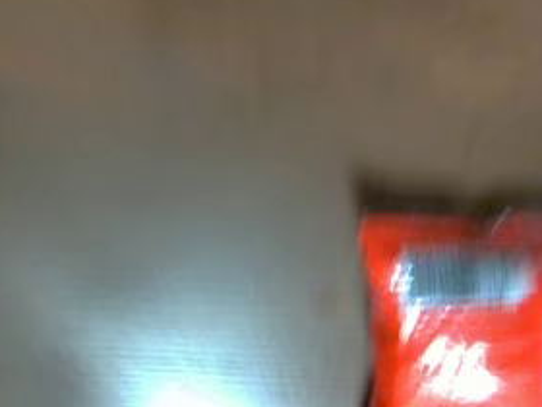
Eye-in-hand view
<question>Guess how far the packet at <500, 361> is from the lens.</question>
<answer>0.23 m</answer>
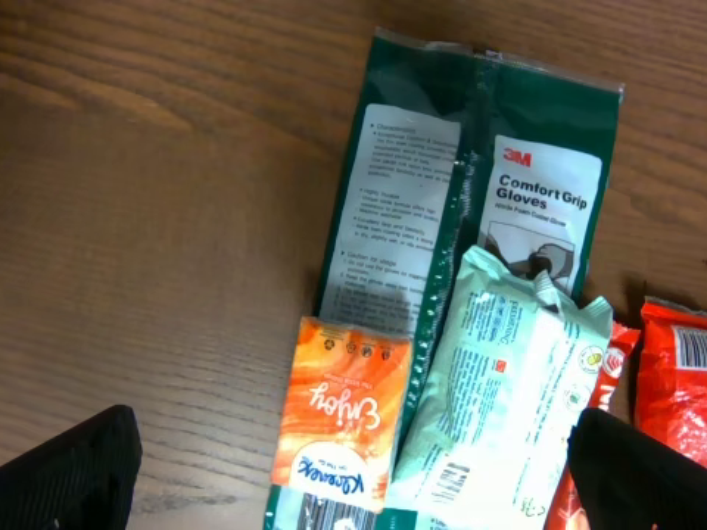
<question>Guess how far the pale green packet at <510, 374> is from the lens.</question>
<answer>0.22 m</answer>
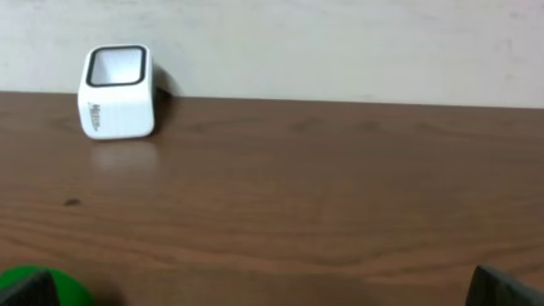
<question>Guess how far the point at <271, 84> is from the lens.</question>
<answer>0.60 m</answer>
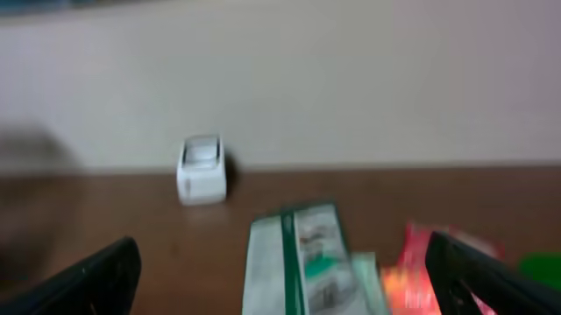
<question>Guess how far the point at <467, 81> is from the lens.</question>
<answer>0.53 m</answer>
